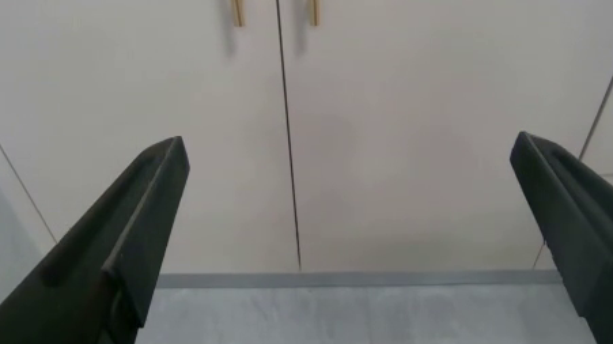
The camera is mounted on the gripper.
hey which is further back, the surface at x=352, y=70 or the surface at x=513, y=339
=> Between the surface at x=352, y=70 and the surface at x=513, y=339, the more distant from the lens is the surface at x=513, y=339.
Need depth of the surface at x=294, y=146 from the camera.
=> The photo places the surface at x=294, y=146 at a depth of 57.6 centimeters.
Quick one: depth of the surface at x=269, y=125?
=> Seen from the camera, the surface at x=269, y=125 lies at a depth of 55.5 centimeters.
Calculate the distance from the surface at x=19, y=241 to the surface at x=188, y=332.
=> The surface at x=19, y=241 and the surface at x=188, y=332 are 30.6 centimeters apart.
